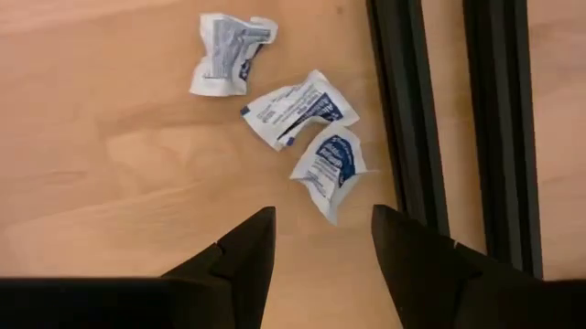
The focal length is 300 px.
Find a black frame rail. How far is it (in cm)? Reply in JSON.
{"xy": [402, 109], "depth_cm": 16.6}
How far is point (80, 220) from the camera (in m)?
0.19
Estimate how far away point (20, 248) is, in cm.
18.6
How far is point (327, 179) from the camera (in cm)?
17.8
